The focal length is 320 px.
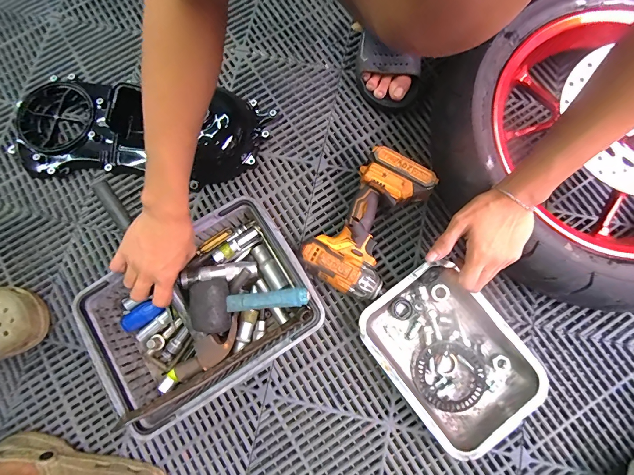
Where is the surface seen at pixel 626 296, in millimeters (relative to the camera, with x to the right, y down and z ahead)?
(415, 80, 426)

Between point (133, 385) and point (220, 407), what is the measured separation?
135mm

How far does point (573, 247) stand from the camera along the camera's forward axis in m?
0.435

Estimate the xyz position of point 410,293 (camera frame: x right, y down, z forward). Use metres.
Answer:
(0.153, 0.092, 0.521)

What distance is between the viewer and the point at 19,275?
0.550m

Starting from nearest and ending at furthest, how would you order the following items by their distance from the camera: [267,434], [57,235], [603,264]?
1. [603,264]
2. [267,434]
3. [57,235]

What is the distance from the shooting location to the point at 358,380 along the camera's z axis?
516 mm

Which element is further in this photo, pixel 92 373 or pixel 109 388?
pixel 92 373

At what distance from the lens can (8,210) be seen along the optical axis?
574mm

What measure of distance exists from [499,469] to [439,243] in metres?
0.368

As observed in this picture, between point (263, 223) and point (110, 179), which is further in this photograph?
point (110, 179)

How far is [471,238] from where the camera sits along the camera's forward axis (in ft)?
1.311

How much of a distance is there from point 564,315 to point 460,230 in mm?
280

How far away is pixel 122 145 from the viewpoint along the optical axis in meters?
0.573

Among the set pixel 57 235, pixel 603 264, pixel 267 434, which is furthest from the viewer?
pixel 57 235

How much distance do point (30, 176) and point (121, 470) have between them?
0.529 meters

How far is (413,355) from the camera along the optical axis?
51.1 centimetres

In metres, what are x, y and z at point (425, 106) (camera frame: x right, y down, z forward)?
(0.197, -0.239, 0.579)

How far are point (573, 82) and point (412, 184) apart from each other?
0.834ft

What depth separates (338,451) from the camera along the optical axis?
1.614 feet

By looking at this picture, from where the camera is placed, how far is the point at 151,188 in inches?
14.89

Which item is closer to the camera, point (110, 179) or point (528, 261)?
point (528, 261)

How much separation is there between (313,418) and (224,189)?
41.6 centimetres
